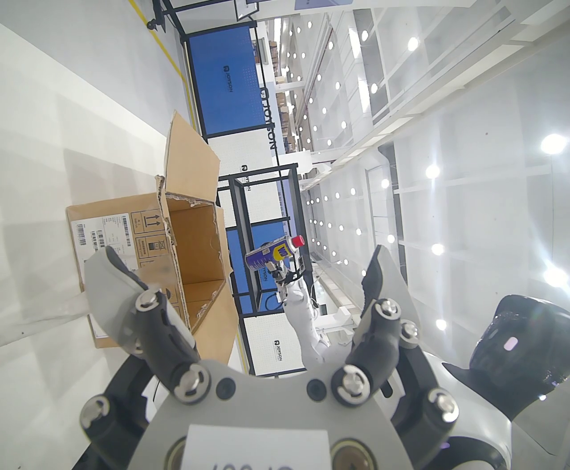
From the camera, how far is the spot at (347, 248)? 645.8 cm
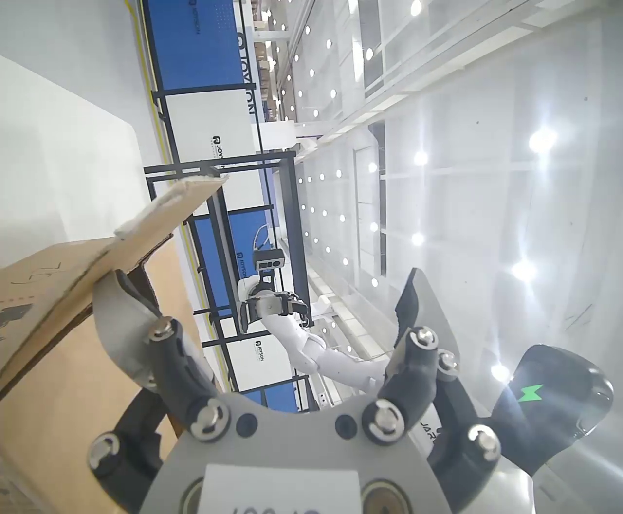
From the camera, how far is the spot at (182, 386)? 6.5 cm
